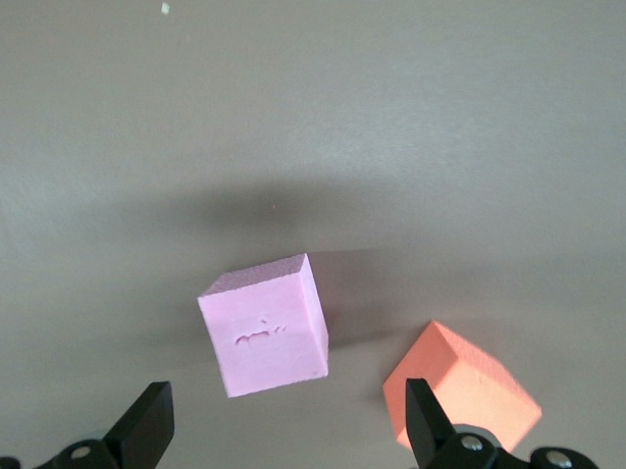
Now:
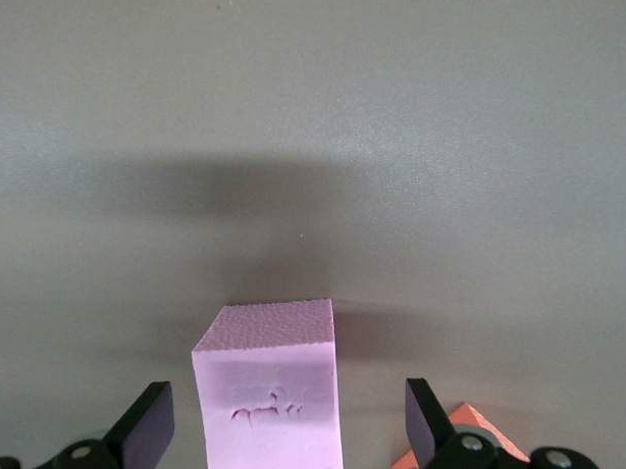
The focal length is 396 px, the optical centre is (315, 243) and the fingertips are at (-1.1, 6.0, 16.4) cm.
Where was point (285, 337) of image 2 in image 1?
[265, 277]
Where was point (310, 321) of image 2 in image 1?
[286, 267]
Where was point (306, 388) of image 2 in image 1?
[286, 312]
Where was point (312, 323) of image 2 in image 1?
[287, 267]
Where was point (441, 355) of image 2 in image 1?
[406, 282]
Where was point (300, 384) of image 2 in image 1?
[281, 309]
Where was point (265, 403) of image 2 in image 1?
[258, 328]
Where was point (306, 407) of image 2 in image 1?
[289, 326]
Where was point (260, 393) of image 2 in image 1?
[253, 321]
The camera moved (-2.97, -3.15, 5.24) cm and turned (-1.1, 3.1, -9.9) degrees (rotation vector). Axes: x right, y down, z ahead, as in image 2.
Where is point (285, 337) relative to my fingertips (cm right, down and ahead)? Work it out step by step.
Match in image 1: (265, 277)
Lens distortion: small
Without the rotation = (265, 277) rotated by (1.1, -3.1, 9.9) degrees = (239, 259)
Shift in y = 259 - 337 = -78 px
Pixels from centre = 259 - 243 = 16 px
Depth = (focal length × move down - pixels from centre × move ahead) / shift = (396 × (-3.15) - 16 × 5.24) / (-78) = (-1247.4 - 83.84) / (-78) = -1331.24 / (-78) = 17.1 cm
Right of the camera = (x - centre x) × depth / focal length = (285 - 315) × 17.1 / 396 = -1.3 cm
Down from the camera = (y - centre y) × depth / focal length = (337 - 243) × 17.1 / 396 = 4.1 cm
From the fingertips = (right, down, depth) - fingertips = (-1.3, 4.1, 17.1) - (-1.1, 6.0, 16.4) = (-0.2, -1.9, 0.7) cm
Would closing now pinch that exact spot? no
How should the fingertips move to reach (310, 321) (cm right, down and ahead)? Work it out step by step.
Match in image 1: (286, 267)
Lens distortion: small
Without the rotation = (286, 267) rotated by (1.1, -3.1, 9.9) degrees = (261, 252)
Shift in y = 252 - 321 = -69 px
Pixels from centre = 252 - 243 = 9 px
Depth = (focal length × move down - pixels from centre × move ahead) / shift = (396 × (-3.15) - 9 × 5.24) / (-69) = (-1247.4 - 47.16) / (-69) = -1294.56 / (-69) = 18.8 cm
Right of the camera = (x - centre x) × depth / focal length = (310 - 315) × 18.8 / 396 = -0.2 cm
Down from the camera = (y - centre y) × depth / focal length = (321 - 243) × 18.8 / 396 = 3.7 cm
From the fingertips = (right, down, depth) - fingertips = (-0.2, 3.7, 18.8) - (-1.1, 6.0, 16.4) = (0.9, -2.3, 2.4) cm
Would closing now pinch that exact spot? no
